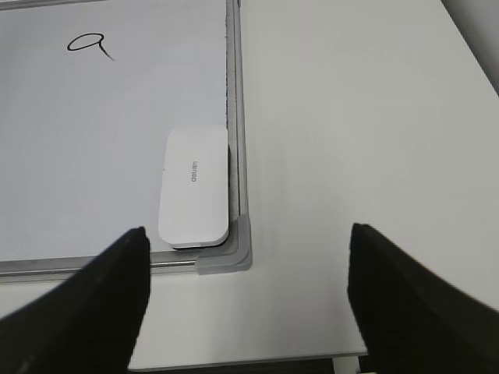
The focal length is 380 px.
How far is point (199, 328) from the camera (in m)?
0.31
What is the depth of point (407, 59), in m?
0.47
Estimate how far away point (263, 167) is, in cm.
39.6
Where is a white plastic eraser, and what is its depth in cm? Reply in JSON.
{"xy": [195, 188], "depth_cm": 34.8}
